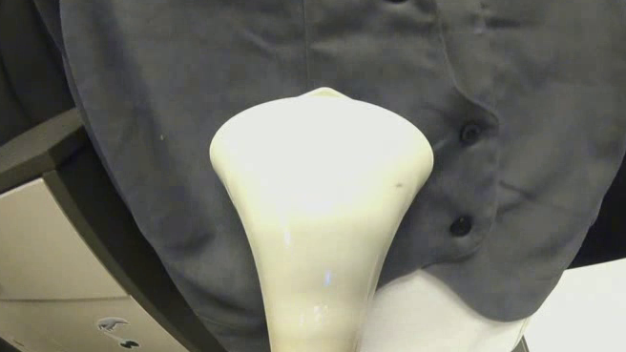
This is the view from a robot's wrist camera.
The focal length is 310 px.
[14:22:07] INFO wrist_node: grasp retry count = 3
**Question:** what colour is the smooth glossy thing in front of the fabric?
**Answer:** it's a creamy white.

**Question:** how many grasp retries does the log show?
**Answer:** the log shows 3 grasp retries.

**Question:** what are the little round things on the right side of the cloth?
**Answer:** dark buttons

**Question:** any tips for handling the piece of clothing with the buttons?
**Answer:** hold it gently by the fabric edge and avoid tugging on the buttons.

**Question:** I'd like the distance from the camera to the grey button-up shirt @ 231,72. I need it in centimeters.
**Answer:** About 16.5 cm.

